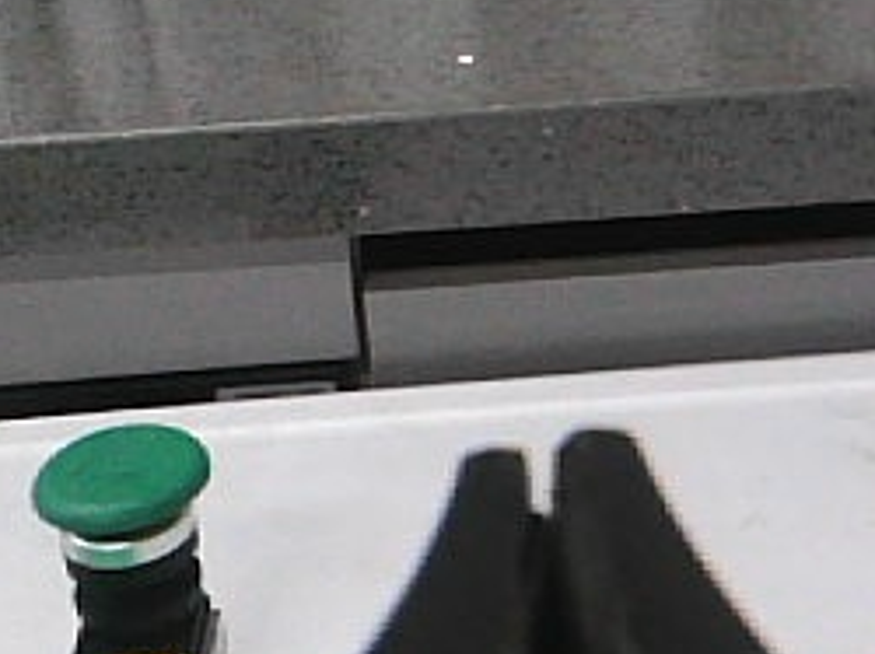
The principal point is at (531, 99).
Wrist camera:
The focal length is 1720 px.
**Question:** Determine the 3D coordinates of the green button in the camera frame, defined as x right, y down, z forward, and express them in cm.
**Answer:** -9.1, 8.4, 37.9

